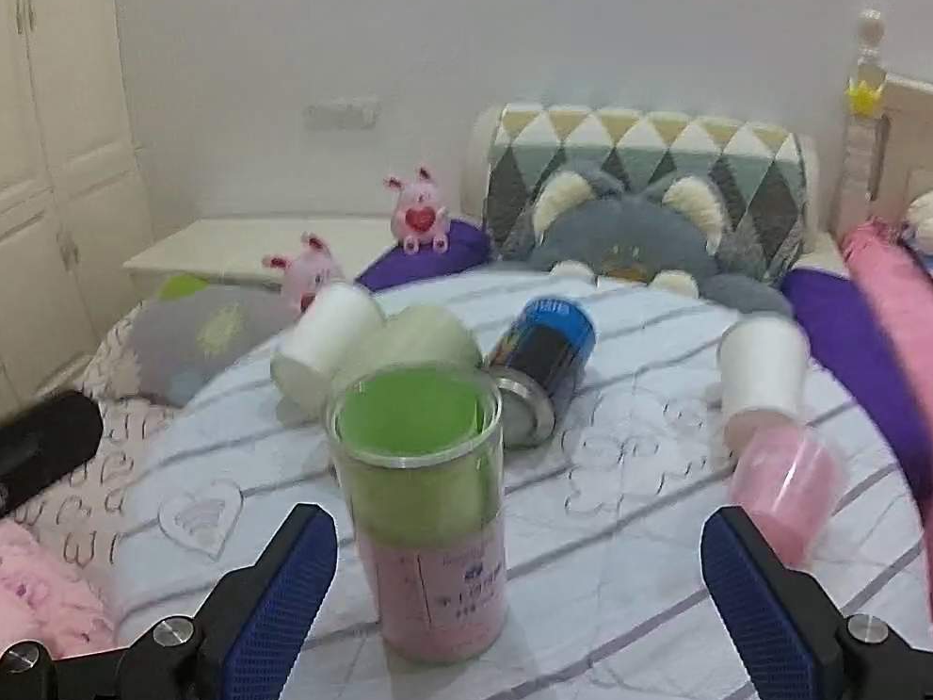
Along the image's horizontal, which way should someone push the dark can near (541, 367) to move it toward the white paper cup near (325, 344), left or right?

left

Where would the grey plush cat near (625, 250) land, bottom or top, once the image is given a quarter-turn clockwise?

bottom

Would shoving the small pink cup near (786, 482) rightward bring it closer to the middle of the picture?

no

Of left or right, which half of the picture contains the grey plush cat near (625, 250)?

right

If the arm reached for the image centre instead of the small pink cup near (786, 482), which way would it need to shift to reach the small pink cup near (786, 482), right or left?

right

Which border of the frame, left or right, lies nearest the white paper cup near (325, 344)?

left

